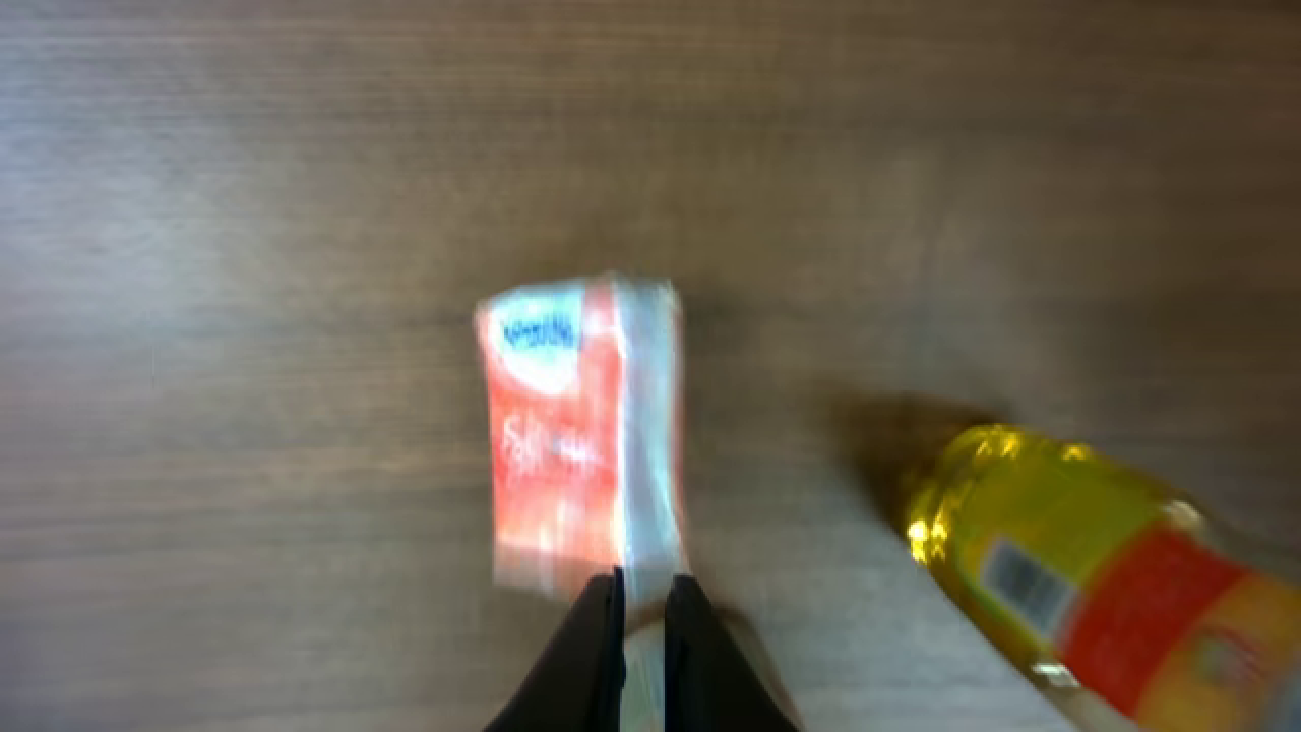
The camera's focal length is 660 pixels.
Which way must the camera pan, left or right, for the small barcode seen at (1023, 582) to leave the frame without ever passing the middle?
A. left
B. right
A
Should a centred tool travel away from or towards the right side of the frame to grab the yellow bottle seen at (1135, 606)?
A. away from
B. towards
B
